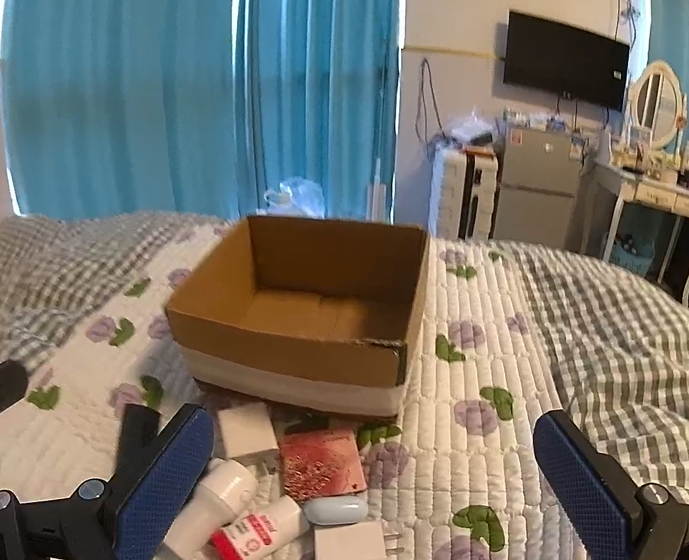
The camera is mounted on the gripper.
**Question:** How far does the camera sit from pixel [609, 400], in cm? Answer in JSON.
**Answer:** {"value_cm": 30.2}

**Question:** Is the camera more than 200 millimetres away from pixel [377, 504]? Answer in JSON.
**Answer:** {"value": true}

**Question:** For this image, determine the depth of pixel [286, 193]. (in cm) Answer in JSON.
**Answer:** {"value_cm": 172.0}

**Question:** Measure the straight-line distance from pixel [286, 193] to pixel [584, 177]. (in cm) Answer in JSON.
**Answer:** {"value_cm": 158.8}

